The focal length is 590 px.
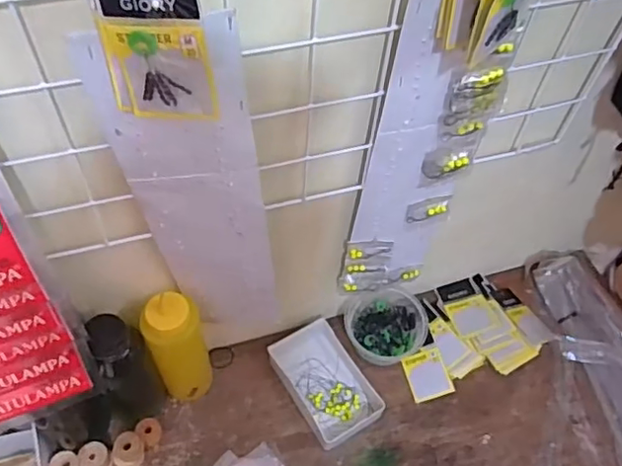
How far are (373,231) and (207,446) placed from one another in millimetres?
319

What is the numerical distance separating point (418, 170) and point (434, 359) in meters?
0.309

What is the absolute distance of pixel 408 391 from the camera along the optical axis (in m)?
0.732

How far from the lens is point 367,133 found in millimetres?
507

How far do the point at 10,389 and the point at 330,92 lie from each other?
1.235 ft

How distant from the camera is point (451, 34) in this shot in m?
0.395

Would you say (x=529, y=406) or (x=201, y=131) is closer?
(x=201, y=131)

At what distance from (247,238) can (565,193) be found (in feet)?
1.363

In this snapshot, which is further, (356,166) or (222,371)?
(222,371)

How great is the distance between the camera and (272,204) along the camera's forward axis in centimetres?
53.2

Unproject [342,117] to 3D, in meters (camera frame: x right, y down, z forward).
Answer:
(0.025, -0.093, 0.478)

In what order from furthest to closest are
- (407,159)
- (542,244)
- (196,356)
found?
(542,244)
(196,356)
(407,159)

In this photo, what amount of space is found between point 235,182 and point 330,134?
92 mm

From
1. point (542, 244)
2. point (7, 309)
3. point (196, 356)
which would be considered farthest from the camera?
point (542, 244)

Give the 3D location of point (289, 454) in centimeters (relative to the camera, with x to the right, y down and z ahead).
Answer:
(-2.5, 25.8, 68.6)

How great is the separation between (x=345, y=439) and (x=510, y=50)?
18.50 inches

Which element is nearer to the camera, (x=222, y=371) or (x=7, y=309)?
(x=7, y=309)

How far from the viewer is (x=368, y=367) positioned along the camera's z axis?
0.752m

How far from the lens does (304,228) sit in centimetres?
62.7

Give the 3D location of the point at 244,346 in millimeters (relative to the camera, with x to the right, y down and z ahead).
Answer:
(-86, 145, 758)

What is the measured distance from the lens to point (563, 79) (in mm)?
539

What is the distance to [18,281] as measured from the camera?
1.437ft

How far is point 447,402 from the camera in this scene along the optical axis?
720 mm
